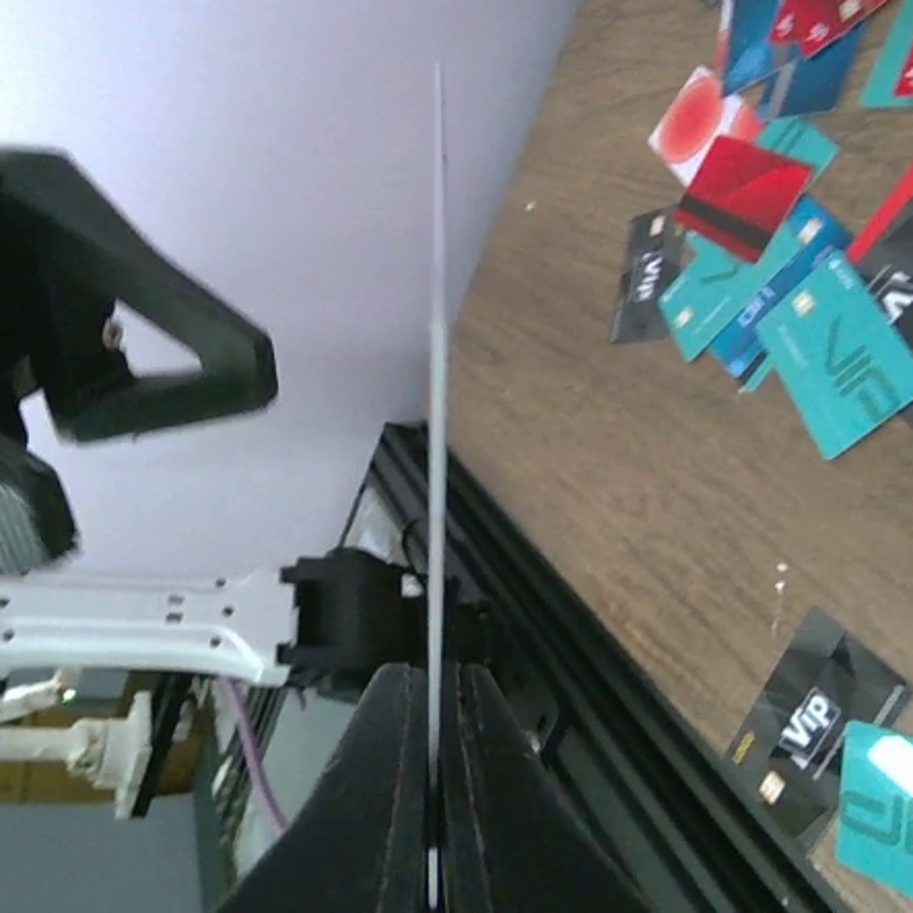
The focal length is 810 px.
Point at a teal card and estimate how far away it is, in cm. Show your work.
Location: (848, 367)
Opposite edges: (788, 387), (888, 318)
Span in the image = sqrt((888 - 788)**2 + (387 - 318)**2) = 121 px
Real span ~ 5.2 cm
Distance from the camera = focal length * real span / span in the image = 810 * 5.2 / 121 = 34.8 cm
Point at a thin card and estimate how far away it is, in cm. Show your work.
Location: (697, 118)
Opposite edges: (666, 161), (730, 97)
Span in the image = sqrt((730 - 666)**2 + (161 - 97)**2) = 91 px
Real span ~ 5.1 cm
Distance from the camera = focal length * real span / span in the image = 810 * 5.1 / 91 = 45.4 cm
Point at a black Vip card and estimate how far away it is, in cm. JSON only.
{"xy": [825, 685], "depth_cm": 33.0}
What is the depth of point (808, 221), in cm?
39.0
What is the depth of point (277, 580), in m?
0.48
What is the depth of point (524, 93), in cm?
72.8
